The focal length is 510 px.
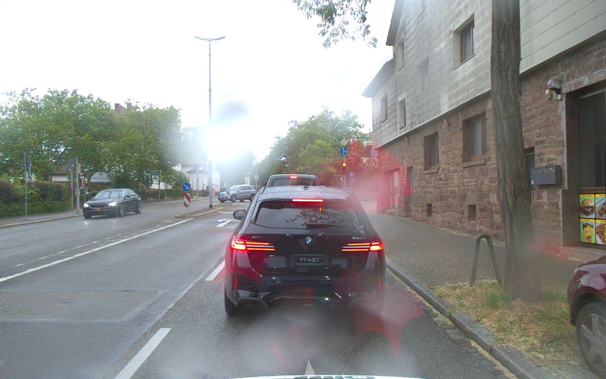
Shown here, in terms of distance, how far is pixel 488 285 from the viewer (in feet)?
22.4

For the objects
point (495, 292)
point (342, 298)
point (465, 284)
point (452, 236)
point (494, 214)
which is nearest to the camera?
point (342, 298)

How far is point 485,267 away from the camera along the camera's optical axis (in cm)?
876

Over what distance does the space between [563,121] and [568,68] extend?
3.17 ft

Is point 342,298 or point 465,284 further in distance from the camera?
point 465,284

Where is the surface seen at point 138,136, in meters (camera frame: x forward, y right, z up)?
(60.99, -20.24, 5.65)

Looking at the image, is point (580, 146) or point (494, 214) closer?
point (580, 146)

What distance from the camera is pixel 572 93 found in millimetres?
9800

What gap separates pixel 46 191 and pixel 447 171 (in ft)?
81.4

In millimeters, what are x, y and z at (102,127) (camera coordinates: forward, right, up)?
(54362, -21930, 5963)

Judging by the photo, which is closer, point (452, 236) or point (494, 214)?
point (494, 214)

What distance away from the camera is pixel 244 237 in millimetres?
5299

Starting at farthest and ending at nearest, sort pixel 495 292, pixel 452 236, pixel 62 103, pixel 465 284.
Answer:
1. pixel 62 103
2. pixel 452 236
3. pixel 465 284
4. pixel 495 292

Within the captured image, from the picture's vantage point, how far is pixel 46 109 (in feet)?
173

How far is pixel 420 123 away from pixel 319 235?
14.4 metres

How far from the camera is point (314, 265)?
527 centimetres

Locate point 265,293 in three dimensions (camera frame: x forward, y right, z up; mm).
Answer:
(5212, -429, -1042)

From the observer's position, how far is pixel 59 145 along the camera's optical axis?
51682 millimetres

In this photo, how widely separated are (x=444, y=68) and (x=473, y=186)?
3.91 m

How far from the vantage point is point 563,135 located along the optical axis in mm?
10013

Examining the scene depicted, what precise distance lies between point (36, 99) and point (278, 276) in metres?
55.1

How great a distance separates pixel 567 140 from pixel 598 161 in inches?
25.8

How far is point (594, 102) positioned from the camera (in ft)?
31.3
